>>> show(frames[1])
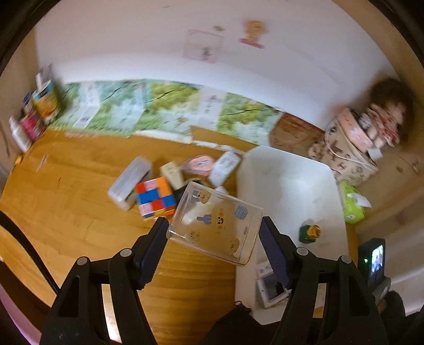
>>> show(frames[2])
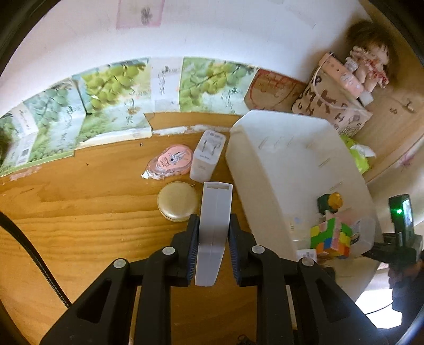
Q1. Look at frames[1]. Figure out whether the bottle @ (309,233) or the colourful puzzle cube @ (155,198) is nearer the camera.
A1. colourful puzzle cube

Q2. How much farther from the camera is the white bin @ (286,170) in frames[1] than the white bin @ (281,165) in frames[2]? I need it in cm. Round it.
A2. 7

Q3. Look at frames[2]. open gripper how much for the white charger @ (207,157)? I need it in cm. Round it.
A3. 3

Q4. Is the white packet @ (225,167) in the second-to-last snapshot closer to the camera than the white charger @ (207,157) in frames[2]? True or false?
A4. False

